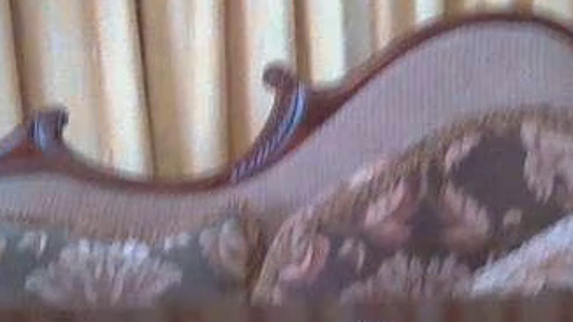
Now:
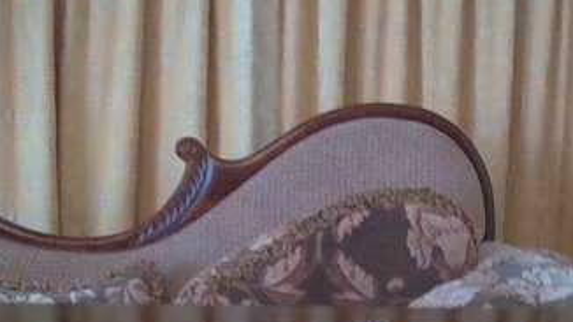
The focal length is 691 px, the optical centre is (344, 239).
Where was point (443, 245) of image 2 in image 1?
[567, 170]
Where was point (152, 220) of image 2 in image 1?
[244, 156]
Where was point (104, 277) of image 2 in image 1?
[199, 219]
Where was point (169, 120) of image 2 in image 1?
[256, 45]
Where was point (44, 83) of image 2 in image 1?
[126, 15]
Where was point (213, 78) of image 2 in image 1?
out of view
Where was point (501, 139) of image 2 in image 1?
out of view
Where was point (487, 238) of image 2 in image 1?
out of view
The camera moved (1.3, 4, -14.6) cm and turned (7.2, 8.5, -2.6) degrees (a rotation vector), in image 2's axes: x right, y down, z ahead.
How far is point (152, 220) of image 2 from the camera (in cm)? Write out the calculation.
Same point in image 1: (244, 156)
Lens distortion: small
Without the rotation = (244, 156) rotated by (-7.2, -8.5, 2.6) degrees = (139, 235)
Shift in y = 235 - 220 = 15 px
Pixels from centre = 235 - 239 = -4 px
Depth = (focal length * move down - pixels from centre * move ahead) / shift = (691 * 4 - (-4) * (-14.6)) / 15 = (2764 - 58.4) / 15 = 2705.6 / 15 = 180.4 cm
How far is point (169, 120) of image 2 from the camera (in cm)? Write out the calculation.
Same point in image 1: (256, 45)
Lens distortion: small
Without the rotation = (256, 45) rotated by (-7.2, -8.5, 2.6) degrees = (160, 126)
Shift in x = 160 - 169 = -9 px, too small to triangulate
Estimated depth ~ 226.8 cm
